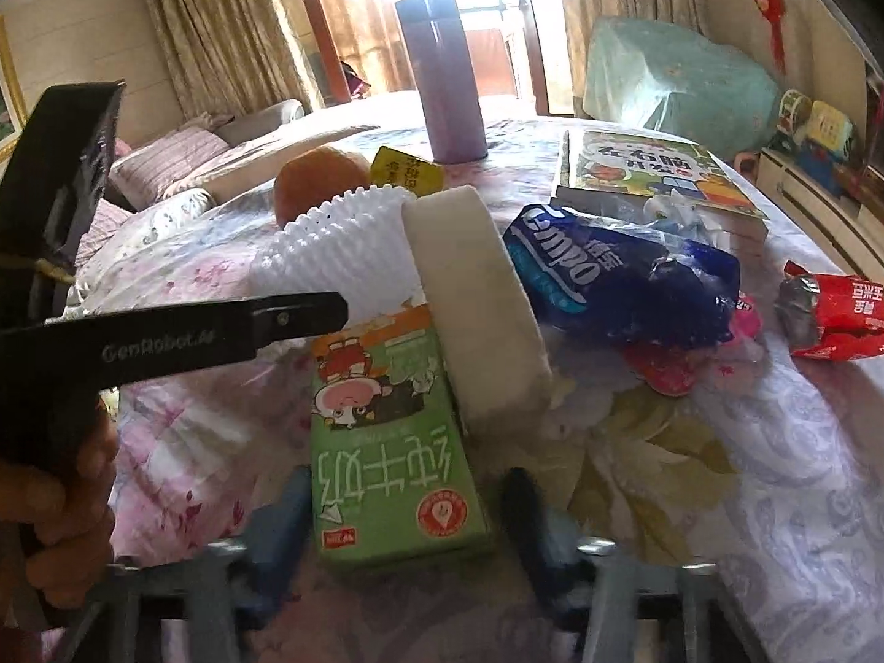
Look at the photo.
the green milk carton camera distance	4 inches
